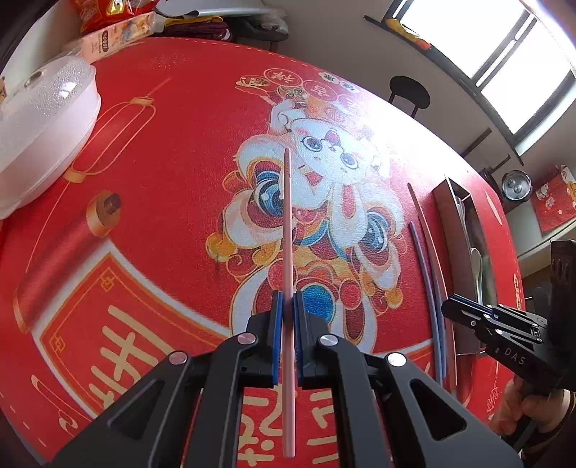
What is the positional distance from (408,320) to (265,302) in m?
0.154

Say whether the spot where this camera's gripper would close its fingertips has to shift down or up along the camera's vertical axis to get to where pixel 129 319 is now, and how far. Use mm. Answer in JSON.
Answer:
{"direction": "down", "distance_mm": 25}

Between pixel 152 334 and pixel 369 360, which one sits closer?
pixel 369 360

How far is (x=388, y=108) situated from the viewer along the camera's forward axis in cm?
41.9

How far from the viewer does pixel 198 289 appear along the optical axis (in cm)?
15.5

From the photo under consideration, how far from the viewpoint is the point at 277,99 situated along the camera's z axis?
28.7cm

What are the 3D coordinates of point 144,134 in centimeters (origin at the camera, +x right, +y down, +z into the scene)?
(-16.2, -12.1, 19.5)

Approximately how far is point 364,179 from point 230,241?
0.604 feet

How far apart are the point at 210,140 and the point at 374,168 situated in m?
0.217

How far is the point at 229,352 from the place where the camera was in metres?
0.068

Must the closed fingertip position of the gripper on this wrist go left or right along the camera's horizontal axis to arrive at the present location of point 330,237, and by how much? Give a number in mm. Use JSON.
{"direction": "right", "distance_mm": 43}

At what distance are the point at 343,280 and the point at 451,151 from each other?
1.916 ft

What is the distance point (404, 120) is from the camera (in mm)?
419

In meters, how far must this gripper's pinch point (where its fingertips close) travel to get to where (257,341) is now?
0.055

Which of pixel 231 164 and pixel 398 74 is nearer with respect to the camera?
pixel 231 164

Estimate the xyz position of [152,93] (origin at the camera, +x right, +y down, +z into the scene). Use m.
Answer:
(-0.195, -0.213, 0.225)

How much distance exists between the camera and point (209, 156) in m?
0.207

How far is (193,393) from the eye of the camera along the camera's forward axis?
0.184ft

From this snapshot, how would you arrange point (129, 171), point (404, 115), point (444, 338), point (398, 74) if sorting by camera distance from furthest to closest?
point (398, 74) → point (404, 115) → point (444, 338) → point (129, 171)

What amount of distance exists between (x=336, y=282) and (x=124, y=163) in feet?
0.791

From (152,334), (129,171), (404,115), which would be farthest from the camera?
(404,115)

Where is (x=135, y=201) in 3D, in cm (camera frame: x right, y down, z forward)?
(-13.5, -3.4, 16.5)

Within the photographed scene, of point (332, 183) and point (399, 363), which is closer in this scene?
point (399, 363)

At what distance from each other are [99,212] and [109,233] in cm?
2.6

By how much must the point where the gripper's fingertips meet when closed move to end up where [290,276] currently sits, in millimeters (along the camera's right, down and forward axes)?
(3, -12, 3)

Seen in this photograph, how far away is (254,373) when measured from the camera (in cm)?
6.3

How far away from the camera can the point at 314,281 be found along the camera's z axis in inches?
7.34
